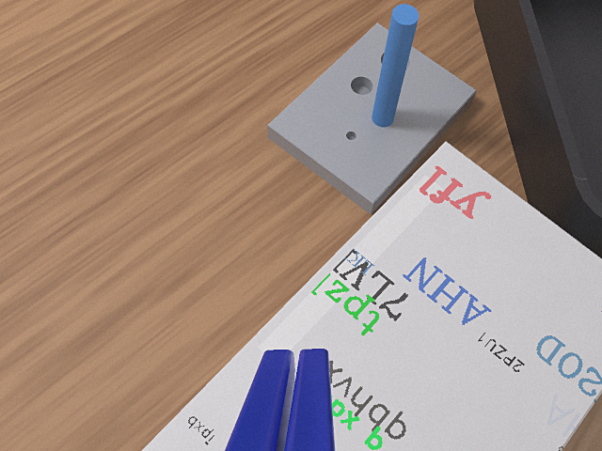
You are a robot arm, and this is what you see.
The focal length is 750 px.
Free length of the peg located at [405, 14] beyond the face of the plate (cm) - 6.2 centimetres
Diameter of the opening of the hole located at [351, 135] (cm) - 0.4 centimetres
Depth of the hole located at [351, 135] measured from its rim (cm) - 0.3 centimetres
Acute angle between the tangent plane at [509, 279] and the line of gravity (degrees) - 90 degrees
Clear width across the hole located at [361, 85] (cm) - 0.9 centimetres
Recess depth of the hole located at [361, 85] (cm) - 0.6 centimetres
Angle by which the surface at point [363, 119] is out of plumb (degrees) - 90 degrees
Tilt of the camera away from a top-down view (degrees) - 26 degrees
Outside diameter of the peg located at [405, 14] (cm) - 0.9 centimetres
